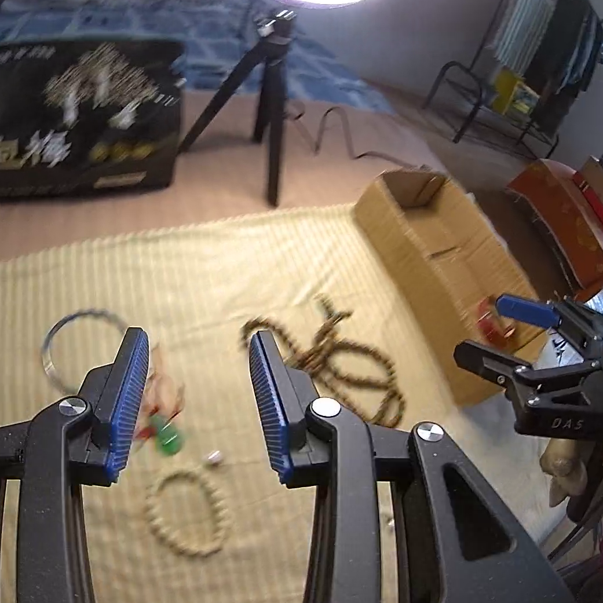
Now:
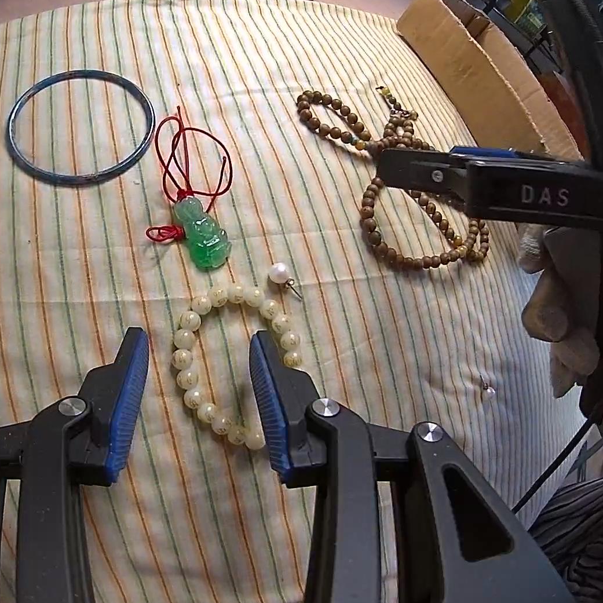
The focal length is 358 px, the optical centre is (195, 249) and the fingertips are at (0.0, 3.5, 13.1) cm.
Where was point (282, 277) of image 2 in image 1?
[215, 459]
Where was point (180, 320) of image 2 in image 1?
[149, 483]
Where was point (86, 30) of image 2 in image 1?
[93, 270]
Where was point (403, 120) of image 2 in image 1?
[333, 324]
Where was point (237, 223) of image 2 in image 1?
[188, 426]
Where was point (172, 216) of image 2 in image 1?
[148, 422]
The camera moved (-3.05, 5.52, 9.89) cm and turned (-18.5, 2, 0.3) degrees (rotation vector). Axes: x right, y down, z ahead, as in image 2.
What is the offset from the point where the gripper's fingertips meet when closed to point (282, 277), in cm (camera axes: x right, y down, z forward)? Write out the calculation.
In image 1: (215, 459)
Lens distortion: large, but it mostly cancels out here
With the camera's turn undone = (215, 459) rotated by (18.5, -2, -0.3) degrees = (201, 324)
Shift in x = 201 − 282 = -81 px
Pixels from centre = 201 − 195 = 6 px
Depth = (focal length × move right − pixels from centre × move ahead) ÷ shift = (358 × (-3.05) − 6 × 9.89) ÷ (-81) = (-1091.9 − 59.34) ÷ (-81) = -1151.24 ÷ (-81) = 14.2 cm
Right of the camera = (x − centre x) × depth ÷ focal length = (282 − 195) × 14.2 ÷ 358 = 3.5 cm
Down from the camera = (y − centre y) × depth ÷ focal length = (277 − 249) × 14.2 ÷ 358 = 1.1 cm
From the fingertips = (right, down, depth) − fingertips = (3.5, 1.1, 14.2) − (0.0, 3.5, 13.1) = (3.5, -2.4, 1.1) cm
Between the fingers? no
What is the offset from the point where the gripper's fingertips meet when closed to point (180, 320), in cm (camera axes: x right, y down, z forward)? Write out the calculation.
In image 1: (149, 483)
Lens distortion: too large to triangulate
Estimated depth ≈ 13.2 cm
Right of the camera = (x − centre x) × depth ÷ focal length = (180 − 195) × 13.2 ÷ 358 = -0.6 cm
Down from the camera = (y − centre y) × depth ÷ focal length = (320 − 249) × 13.2 ÷ 358 = 2.6 cm
From the fingertips = (right, down, depth) − fingertips = (-0.6, 2.6, 13.2) − (0.0, 3.5, 13.1) = (-0.6, -0.9, 0.1) cm
Between the fingers? yes
